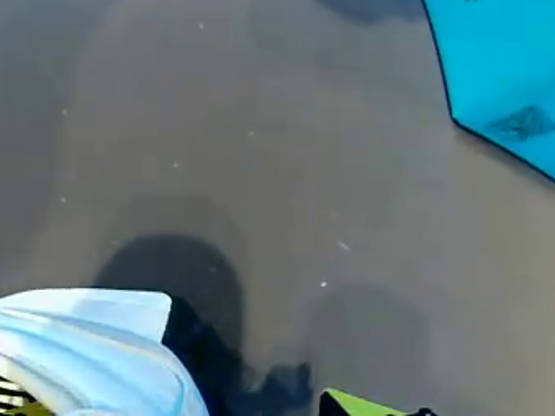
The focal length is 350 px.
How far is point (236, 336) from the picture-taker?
149 mm

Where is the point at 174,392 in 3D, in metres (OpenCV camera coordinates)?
(-0.025, 0.047, 0.076)

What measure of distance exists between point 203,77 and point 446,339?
20.4 centimetres

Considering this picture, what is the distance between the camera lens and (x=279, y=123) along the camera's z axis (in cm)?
17.6

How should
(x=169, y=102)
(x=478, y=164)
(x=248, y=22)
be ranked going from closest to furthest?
1. (x=169, y=102)
2. (x=248, y=22)
3. (x=478, y=164)

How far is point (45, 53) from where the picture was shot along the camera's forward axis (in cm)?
14.8

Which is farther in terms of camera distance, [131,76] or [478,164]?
[478,164]

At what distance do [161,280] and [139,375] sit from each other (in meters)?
0.074

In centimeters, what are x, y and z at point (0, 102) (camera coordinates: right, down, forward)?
(-14.2, -6.6, 13.6)

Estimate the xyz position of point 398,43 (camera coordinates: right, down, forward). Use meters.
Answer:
(0.091, -0.119, 0.218)

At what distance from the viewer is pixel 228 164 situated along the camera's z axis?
16.4 cm

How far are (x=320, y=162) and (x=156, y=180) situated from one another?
82 millimetres

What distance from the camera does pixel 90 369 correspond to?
65mm

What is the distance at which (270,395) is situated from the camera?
0.488 ft

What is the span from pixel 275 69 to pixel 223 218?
0.090m

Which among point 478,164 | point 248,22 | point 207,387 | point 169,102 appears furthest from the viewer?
point 478,164

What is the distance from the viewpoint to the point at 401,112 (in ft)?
0.666

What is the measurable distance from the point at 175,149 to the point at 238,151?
30mm

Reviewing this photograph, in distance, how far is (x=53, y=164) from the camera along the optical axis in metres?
0.139

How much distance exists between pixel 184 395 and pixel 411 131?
192 millimetres

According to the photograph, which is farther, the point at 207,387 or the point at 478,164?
the point at 478,164

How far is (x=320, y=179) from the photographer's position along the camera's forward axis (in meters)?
0.176
